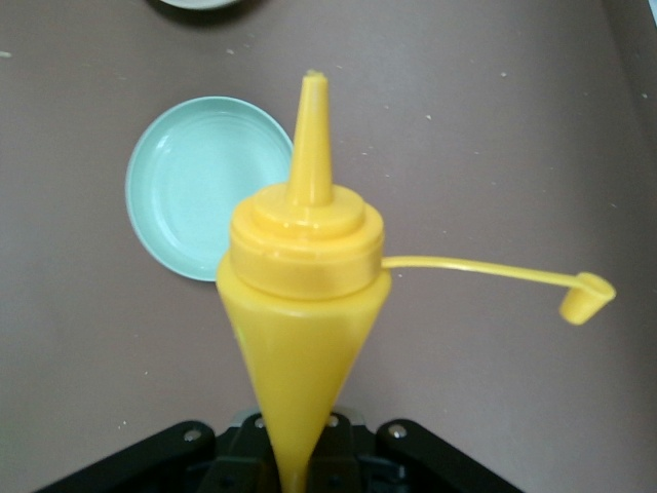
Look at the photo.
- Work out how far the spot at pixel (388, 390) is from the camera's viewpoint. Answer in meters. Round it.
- 0.43 meters.
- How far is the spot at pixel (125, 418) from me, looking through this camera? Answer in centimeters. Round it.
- 47 centimeters.
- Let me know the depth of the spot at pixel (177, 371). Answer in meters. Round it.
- 0.46 meters.
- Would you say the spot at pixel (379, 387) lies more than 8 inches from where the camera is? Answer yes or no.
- Yes.
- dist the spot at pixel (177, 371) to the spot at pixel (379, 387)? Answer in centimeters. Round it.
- 24 centimeters.
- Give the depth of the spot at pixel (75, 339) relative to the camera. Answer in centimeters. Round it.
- 48 centimeters.
